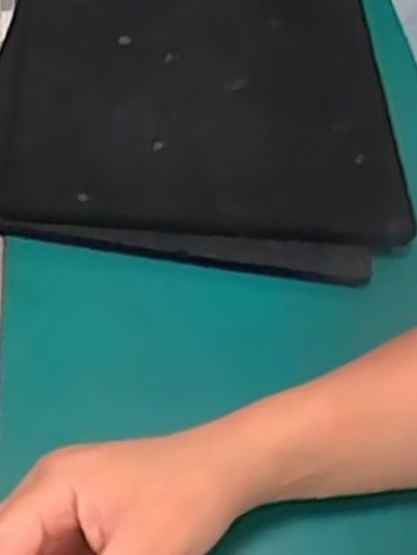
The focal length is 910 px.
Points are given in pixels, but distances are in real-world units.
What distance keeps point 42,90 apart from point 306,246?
197mm

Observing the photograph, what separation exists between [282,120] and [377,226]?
100 mm

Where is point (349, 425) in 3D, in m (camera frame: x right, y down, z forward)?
(0.063, 0.066, 0.422)

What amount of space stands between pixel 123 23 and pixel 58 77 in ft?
0.257

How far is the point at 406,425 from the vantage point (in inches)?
16.94

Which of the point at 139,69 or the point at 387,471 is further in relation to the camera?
the point at 139,69

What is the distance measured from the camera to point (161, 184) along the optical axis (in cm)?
54.6

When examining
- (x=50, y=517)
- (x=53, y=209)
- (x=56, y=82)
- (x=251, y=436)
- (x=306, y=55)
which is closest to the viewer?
(x=50, y=517)

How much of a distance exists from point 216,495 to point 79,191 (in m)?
0.222

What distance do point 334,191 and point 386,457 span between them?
0.628 ft

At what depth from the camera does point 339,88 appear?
0.622 meters

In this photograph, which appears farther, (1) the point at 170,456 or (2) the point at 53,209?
(2) the point at 53,209

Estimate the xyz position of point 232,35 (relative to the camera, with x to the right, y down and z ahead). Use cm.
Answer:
(1.8, -17.5, 64.9)

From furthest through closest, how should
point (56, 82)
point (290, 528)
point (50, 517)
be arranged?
point (56, 82)
point (290, 528)
point (50, 517)

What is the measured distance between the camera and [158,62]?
2.027 ft

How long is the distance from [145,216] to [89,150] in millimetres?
58

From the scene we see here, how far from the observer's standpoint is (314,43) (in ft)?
2.140

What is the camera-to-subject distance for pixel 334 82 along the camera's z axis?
2.058 ft

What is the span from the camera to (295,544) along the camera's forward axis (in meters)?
0.445

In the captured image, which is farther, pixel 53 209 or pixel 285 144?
pixel 285 144

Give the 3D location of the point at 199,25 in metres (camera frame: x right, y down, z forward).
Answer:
(-0.006, -0.183, 0.650)

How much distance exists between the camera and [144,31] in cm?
63.3

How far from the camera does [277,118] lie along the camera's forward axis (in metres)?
0.599
